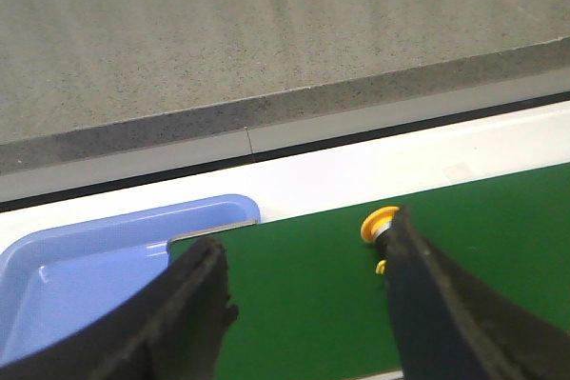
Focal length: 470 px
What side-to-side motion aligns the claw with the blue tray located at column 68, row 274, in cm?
Should be 23.0 cm left.
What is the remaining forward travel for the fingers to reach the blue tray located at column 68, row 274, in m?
Roughly 0.306 m.
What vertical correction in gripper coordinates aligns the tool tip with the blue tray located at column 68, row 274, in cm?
It's 20.1 cm down.
